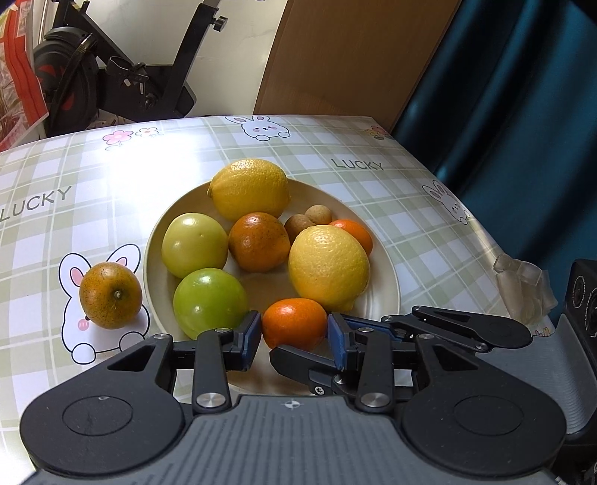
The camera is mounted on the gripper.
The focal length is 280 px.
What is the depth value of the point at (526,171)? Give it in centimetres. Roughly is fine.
I'd say 33 centimetres.
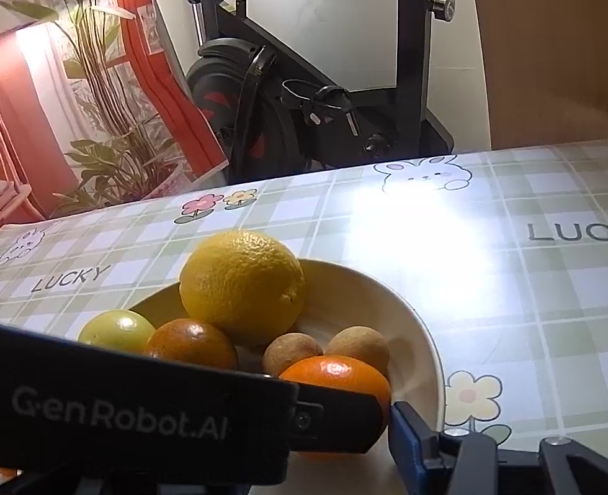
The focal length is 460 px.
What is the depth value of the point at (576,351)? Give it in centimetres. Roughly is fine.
I'd say 17 centimetres.
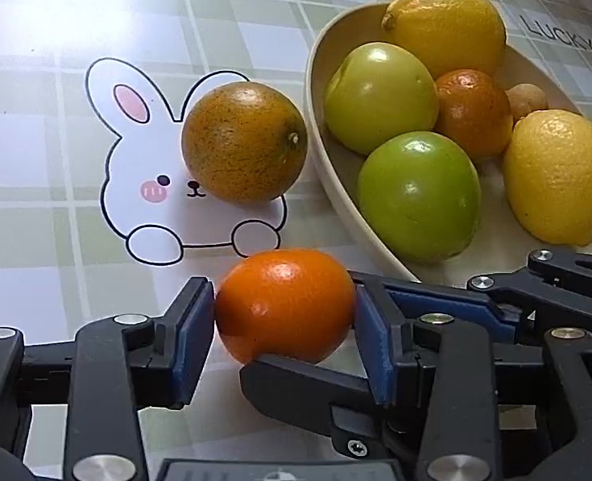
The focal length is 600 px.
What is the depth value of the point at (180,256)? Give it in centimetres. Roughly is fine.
I'd say 20 centimetres.
